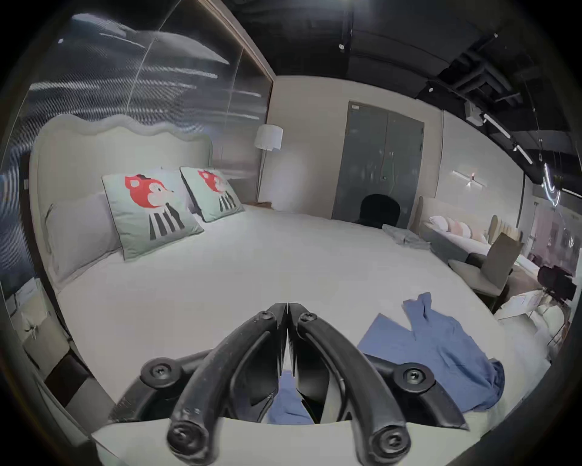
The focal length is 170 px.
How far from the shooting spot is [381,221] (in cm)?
186.1

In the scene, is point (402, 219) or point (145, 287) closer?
point (145, 287)

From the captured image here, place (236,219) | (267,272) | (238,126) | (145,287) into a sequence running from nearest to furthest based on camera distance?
1. (145,287)
2. (267,272)
3. (236,219)
4. (238,126)

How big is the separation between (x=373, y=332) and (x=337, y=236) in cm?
70.0

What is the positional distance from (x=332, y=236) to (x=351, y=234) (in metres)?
0.179

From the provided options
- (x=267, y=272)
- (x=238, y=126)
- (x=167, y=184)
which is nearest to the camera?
(x=267, y=272)

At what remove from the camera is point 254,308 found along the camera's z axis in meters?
0.395

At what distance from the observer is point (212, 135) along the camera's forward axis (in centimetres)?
148.5

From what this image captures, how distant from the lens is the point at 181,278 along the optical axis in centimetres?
44.2

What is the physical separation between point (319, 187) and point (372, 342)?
9.059ft

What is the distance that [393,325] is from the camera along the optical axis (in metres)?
0.360

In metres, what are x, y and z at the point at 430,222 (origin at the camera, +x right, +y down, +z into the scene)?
(2.387, -0.182, 2.323)

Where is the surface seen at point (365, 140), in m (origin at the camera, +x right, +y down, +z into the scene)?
(1.245, -1.566, 2.467)

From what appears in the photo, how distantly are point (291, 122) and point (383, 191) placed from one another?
1996 millimetres

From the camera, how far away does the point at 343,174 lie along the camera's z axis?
272.2cm

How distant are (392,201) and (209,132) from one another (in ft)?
7.218

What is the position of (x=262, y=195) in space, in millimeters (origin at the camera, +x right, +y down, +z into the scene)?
(-522, -687, 3070)

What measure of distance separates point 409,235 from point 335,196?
1.829m

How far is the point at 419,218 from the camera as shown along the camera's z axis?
2.470 metres

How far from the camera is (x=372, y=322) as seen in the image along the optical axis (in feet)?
1.234

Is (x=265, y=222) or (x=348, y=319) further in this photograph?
(x=265, y=222)

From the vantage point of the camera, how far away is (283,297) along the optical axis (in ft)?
1.483
